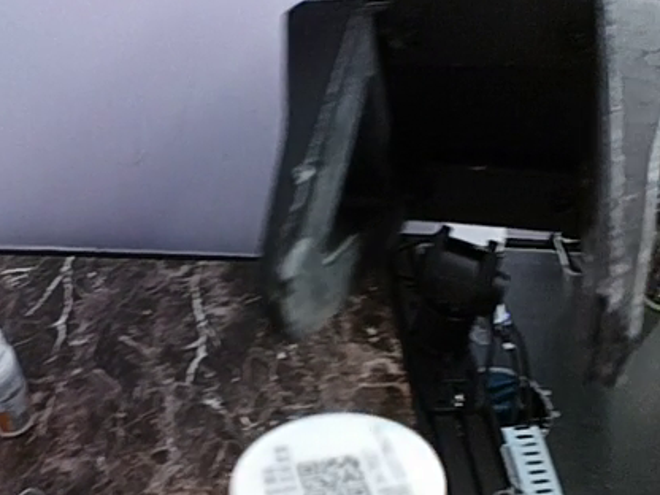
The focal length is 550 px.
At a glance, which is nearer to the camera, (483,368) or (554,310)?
(483,368)

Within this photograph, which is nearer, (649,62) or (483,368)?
(649,62)

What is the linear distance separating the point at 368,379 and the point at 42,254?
454mm

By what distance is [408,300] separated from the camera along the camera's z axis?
0.647m

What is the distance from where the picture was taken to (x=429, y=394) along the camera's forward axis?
0.527 meters

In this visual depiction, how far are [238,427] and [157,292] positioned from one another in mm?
217

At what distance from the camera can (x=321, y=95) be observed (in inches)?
4.05

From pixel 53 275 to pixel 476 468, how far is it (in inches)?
21.26

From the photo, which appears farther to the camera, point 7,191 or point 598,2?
point 7,191

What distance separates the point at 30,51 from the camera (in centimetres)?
57.6

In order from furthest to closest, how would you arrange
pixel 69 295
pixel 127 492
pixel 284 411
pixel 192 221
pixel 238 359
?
pixel 192 221, pixel 69 295, pixel 238 359, pixel 284 411, pixel 127 492

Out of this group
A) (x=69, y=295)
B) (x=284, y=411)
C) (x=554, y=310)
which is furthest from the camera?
(x=554, y=310)

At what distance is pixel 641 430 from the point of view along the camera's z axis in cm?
50.9

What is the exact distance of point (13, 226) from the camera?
71.3cm

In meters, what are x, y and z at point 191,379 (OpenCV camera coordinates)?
(-0.139, 0.131, 0.522)

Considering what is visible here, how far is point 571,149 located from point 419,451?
0.314 feet

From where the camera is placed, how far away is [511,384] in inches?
21.69

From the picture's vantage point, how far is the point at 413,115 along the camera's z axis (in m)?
0.138

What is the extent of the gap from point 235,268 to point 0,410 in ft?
1.109

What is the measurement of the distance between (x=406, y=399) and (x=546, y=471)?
0.159 meters

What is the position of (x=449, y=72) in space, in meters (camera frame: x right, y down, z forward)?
(0.029, -0.043, 0.127)

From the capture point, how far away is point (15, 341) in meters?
0.528

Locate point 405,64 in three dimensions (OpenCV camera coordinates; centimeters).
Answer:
(1.8, -4.5, 12.9)
